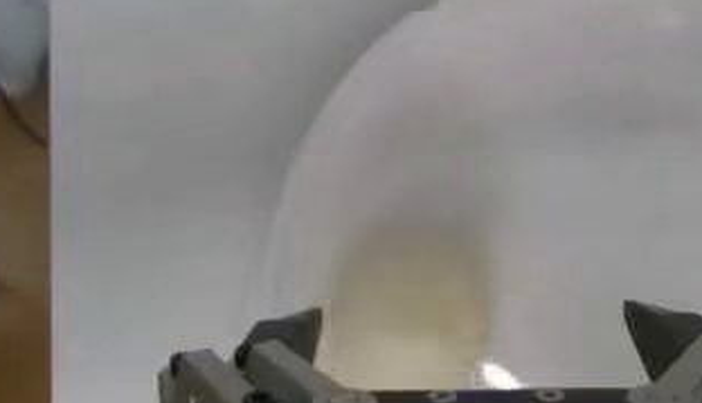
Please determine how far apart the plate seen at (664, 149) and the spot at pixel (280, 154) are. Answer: I get 0.194 m.
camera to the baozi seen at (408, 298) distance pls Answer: Around 0.370 m.
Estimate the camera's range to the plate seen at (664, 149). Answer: Close to 0.362 m.
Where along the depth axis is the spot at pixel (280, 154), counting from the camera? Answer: Estimated at 0.370 m.
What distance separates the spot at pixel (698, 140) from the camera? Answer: I'd say 0.359 m.
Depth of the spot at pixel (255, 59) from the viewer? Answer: The camera is 0.366 m from the spot at pixel (255, 59).
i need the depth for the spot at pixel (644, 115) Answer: The spot at pixel (644, 115) sits about 0.359 m away.
